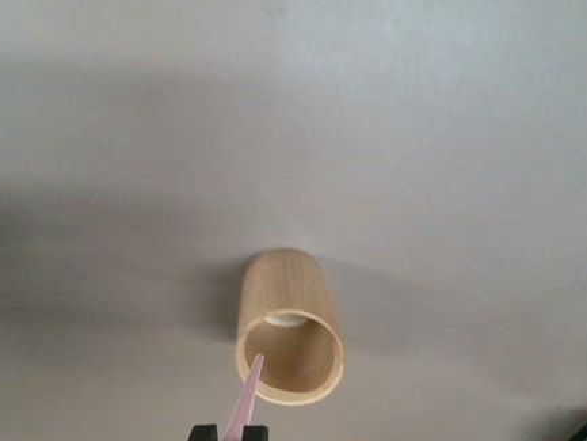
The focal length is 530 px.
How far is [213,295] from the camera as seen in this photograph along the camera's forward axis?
493 mm

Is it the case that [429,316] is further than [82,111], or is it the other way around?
[429,316]

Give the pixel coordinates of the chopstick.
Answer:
(241,424)

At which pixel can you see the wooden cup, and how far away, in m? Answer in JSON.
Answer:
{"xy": [290, 326], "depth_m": 0.484}

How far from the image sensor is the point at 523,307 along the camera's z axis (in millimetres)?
505

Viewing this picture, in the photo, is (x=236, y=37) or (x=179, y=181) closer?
(x=236, y=37)

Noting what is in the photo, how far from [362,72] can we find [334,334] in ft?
0.692

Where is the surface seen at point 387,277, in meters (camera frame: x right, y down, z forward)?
(0.087, 0.054, 0.492)

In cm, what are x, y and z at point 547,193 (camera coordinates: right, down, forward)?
(22.1, -2.3, 47.2)

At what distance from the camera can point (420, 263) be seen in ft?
1.604

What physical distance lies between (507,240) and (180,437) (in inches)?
15.15

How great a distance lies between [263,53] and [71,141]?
0.589ft

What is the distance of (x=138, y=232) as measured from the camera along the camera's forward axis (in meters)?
0.471

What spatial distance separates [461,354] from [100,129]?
398 millimetres

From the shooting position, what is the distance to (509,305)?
1.655ft

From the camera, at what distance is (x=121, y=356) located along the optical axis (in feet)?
1.674

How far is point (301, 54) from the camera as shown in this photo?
1.413 ft

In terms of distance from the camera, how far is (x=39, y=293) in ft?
1.597
